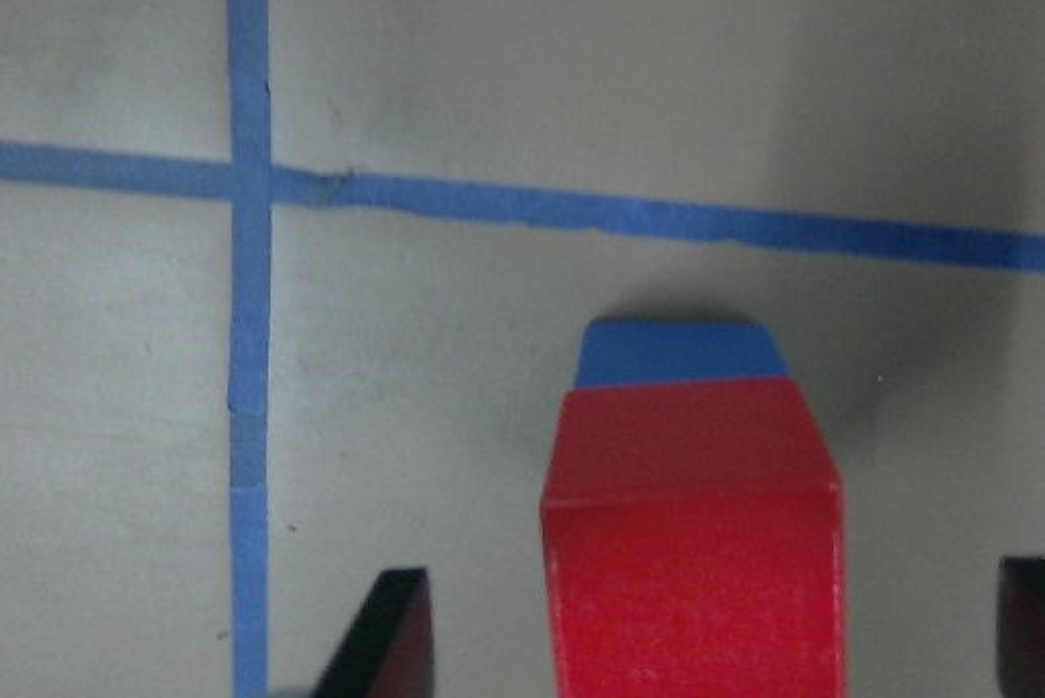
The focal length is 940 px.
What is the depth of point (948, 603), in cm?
26.6
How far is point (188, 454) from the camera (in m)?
0.25
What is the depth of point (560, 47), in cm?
23.0
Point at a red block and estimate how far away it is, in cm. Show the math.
Position in the image: (690, 505)
Endpoints: (546, 559), (841, 553)
Size in pixels = √((841 - 546)² + (559 - 553)²) = 295 px
Physical size ≈ 4.9 cm
Distance = focal length × physical size / size in pixels = 940 × 4.9 / 295 = 15.6 cm
